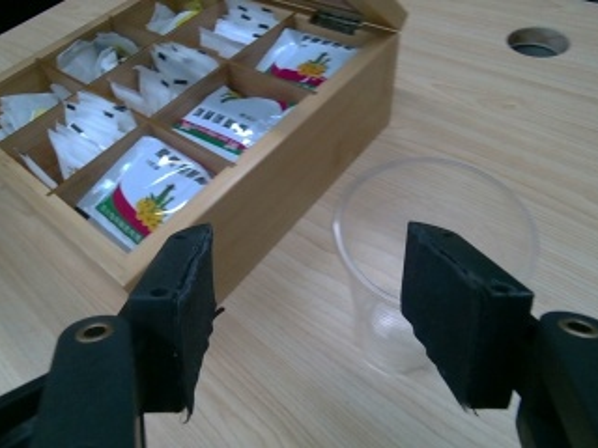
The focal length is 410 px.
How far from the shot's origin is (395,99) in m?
0.342

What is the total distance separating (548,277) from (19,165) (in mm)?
308

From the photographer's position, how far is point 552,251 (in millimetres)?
248

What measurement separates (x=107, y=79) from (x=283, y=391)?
0.232 meters

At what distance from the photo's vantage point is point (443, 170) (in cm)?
17.2

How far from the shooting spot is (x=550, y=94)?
33.0 cm

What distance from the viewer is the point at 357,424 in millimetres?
199

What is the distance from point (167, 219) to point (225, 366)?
0.087 metres

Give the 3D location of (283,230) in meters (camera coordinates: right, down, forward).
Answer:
(-0.011, 0.004, 0.263)

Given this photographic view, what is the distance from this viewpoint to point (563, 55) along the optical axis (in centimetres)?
35.9

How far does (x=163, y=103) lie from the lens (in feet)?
0.835

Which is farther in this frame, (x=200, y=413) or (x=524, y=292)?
(x=200, y=413)

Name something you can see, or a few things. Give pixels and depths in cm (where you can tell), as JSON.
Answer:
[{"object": "box", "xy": [299, 157], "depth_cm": 23.8}, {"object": "cup", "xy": [441, 213]}]

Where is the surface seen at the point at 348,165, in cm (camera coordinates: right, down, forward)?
(3.6, -4.3, 29.9)

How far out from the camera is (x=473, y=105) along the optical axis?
330 mm

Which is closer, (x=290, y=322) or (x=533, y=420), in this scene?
(x=533, y=420)

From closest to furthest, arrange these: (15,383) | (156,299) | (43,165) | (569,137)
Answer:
(156,299) → (15,383) → (43,165) → (569,137)

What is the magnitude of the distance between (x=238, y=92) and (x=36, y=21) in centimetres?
41.4
